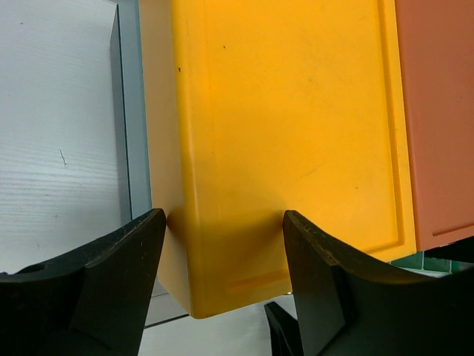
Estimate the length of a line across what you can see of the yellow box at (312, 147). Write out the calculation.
Actual size ≈ 16.1 cm
Opposite edges: (149, 160), (406, 140)
Apparent size = √((406 - 149)² + (160 - 140)²) = 258 px
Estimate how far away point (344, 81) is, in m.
0.167
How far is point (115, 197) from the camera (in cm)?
32.5
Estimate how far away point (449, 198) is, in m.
0.209
